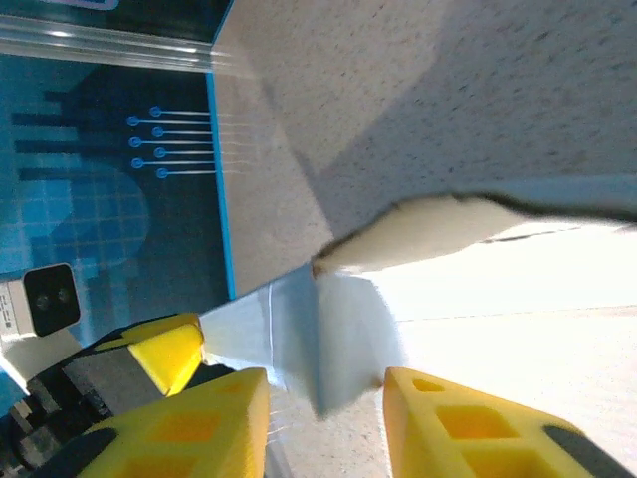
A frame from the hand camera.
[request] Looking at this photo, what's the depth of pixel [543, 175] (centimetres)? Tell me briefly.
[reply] The distance between the lens and pixel [543, 175] is 17.3 centimetres.
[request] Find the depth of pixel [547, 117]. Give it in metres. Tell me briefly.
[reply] The range from the camera to pixel [547, 117] is 0.169 metres.
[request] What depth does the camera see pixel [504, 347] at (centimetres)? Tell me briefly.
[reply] The camera is separated from pixel [504, 347] by 20.1 centimetres.
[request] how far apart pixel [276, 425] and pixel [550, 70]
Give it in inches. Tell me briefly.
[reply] Measured point to point, pixel [276, 425] and pixel [550, 70] are 20.9 inches apart.
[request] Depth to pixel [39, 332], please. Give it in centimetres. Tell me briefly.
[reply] From the viewpoint of this photo, pixel [39, 332] is 23.3 centimetres away.
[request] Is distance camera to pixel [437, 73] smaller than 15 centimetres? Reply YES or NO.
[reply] NO.
